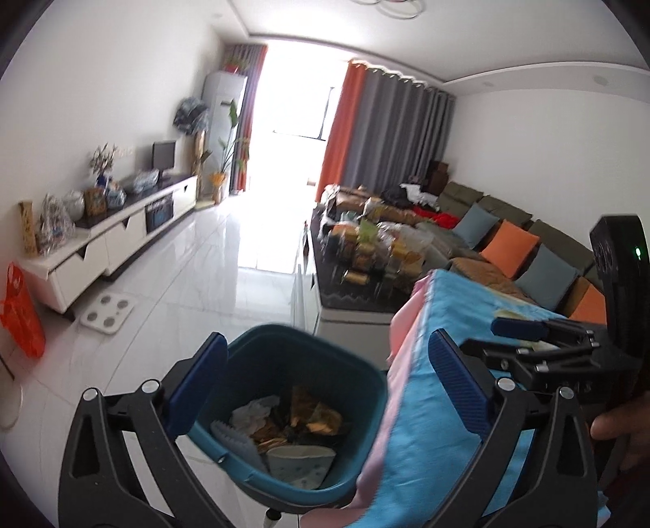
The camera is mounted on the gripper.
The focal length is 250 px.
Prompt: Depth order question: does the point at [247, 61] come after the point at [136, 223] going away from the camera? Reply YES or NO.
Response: YES

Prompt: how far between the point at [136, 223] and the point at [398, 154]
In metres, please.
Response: 3.53 metres

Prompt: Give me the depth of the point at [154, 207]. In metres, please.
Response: 1.62 metres

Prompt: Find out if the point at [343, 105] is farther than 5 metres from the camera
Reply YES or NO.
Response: NO

